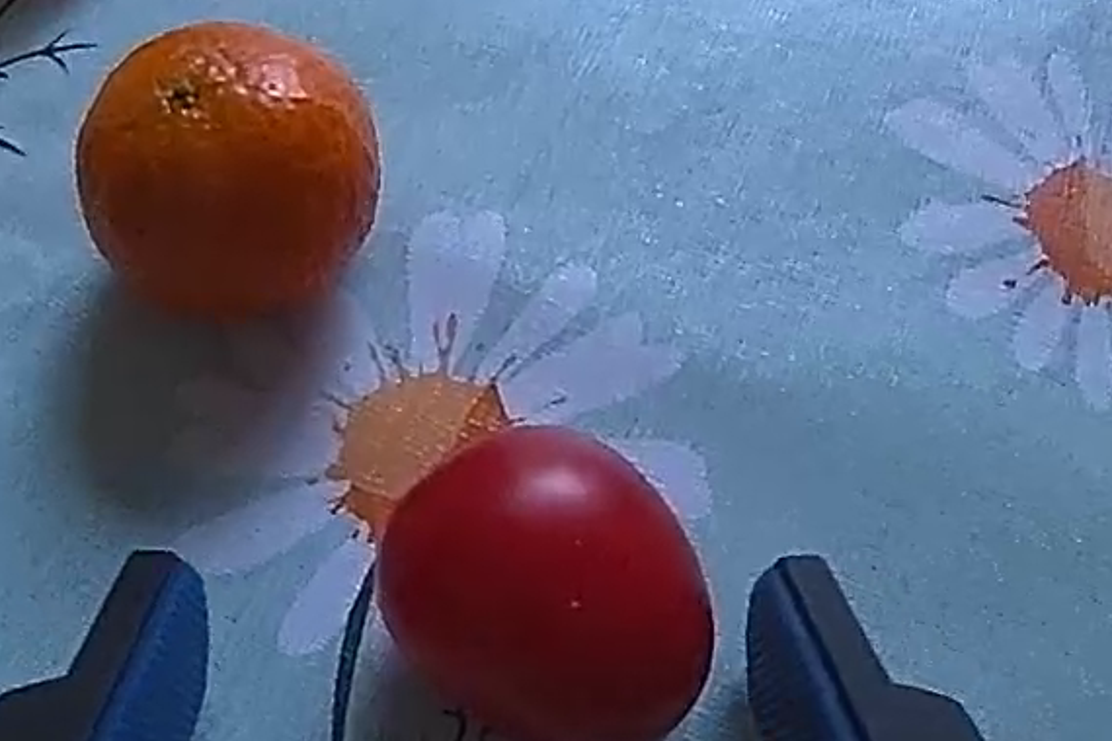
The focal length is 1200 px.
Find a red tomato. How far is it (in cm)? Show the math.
Pixel: (541, 585)
Opposite edges: (430, 473), (677, 720)
Apparent span = sqrt((677 - 430)^2 + (720 - 473)^2) = 349 px
True span ≈ 3.4 cm
Depth = focal length * true span / apparent span = 1200 * 3.4 / 349 = 11.7 cm
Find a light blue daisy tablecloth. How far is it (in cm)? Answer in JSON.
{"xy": [853, 45], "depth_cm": 16.9}
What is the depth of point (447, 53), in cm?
17.0
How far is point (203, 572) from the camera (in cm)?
13.3
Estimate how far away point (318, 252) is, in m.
0.134
